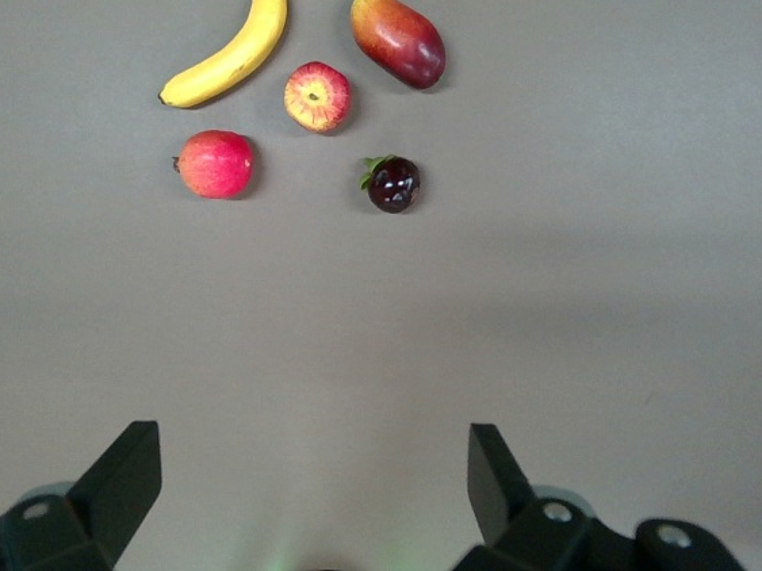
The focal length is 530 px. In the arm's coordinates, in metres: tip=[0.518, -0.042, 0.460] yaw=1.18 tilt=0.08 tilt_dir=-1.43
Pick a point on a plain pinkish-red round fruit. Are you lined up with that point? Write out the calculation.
Plain pinkish-red round fruit: pixel (214, 161)
Spot straight below the gripper: (365, 253)
Gap right in the picture ≈ -0.156 m
Gap up in the picture ≈ 0.109 m
Picture right, in the arm's axes = (cos(yaw), sin(yaw)) = (cos(1.18), sin(1.18)) = (0.381, 0.925)
Picture up, in the arm's axes = (-sin(yaw), cos(yaw)) = (-0.925, 0.381)
Move = gap right × picture right + gap up × picture up = -0.156 × (0.381, 0.925) + 0.109 × (-0.925, 0.381) = (-0.160, -0.103) m
Goal = tip + move = (0.518, -0.042) + (-0.160, -0.103) = (0.358, -0.145) m
Distance to move = √((-0.160)² + (-0.103)²) = 0.190 m
Lined up (within 0.02 m)? 0.190 ≥ 0.02, so no
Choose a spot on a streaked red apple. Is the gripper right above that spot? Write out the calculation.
Streaked red apple: pixel (317, 98)
Spot straight below the gripper: (365, 253)
Gap right in the picture ≈ -0.046 m
Gap up in the picture ≈ 0.171 m
Picture right, in the arm's axes = (cos(yaw), sin(yaw)) = (cos(1.18), sin(1.18)) = (0.381, 0.925)
Picture up, in the arm's axes = (-sin(yaw), cos(yaw)) = (-0.925, 0.381)
Move = gap right × picture right + gap up × picture up = -0.046 × (0.381, 0.925) + 0.171 × (-0.925, 0.381) = (-0.176, 0.023) m
Goal = tip + move = (0.518, -0.042) + (-0.176, 0.023) = (0.342, -0.019) m
Distance to move = √((-0.176)² + 0.023²) = 0.177 m
Lined up (within 0.02 m)? 0.177 ≥ 0.02, so no
